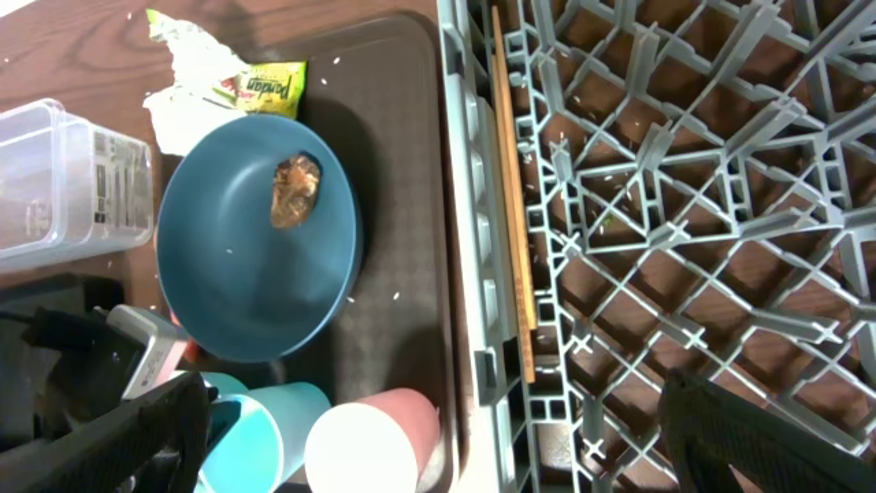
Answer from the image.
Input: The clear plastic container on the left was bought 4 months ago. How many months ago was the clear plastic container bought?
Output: The clear plastic container was bought 4 months ago.
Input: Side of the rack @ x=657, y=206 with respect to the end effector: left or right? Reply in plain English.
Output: Right for the rack @ x=657, y=206.
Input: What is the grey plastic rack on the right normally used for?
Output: It is normally used for holding dishes while they drain and dry.
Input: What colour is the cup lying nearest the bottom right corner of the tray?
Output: Pink with white
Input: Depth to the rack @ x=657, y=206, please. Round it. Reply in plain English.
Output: The camera is 12 inches from the rack @ x=657, y=206.
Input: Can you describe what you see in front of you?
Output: A dark tray on a wooden surface holds a blue bowl with a small brown item in it, along with some cups lying on their sides and a crumpled wrapper. A clear plastic container sits to the left. On the right is a large grey plastic rack with a pair of wooden sticks in a narrow compartment along its side.
